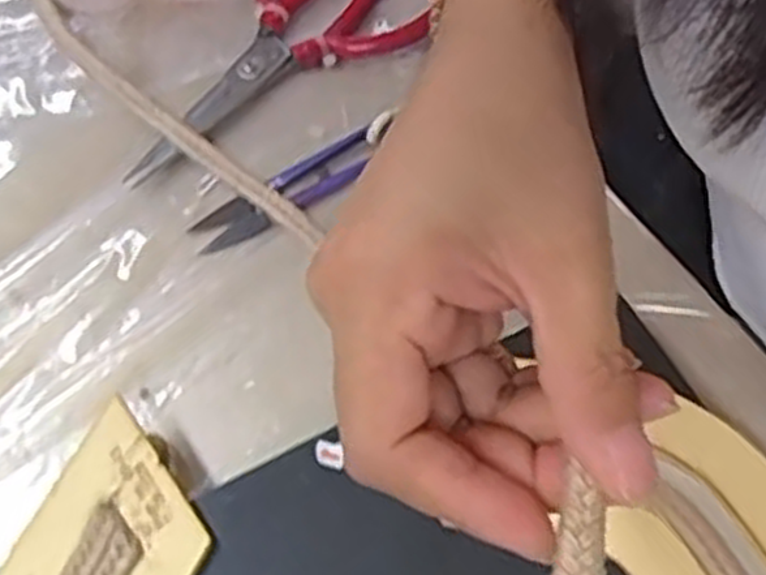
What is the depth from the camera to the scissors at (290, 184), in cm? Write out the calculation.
Edge pixels: (191, 233), (395, 117)
Actual size parallel to the image plane ≈ 10.2 cm
Size in pixels = √((395 − 191)² + (233 − 117)²) = 235 px
Focal length ≈ 970 px
Distance from the camera = focal length × actual size / size in pixels = 970 × 10.2 / 235 = 42.1 cm
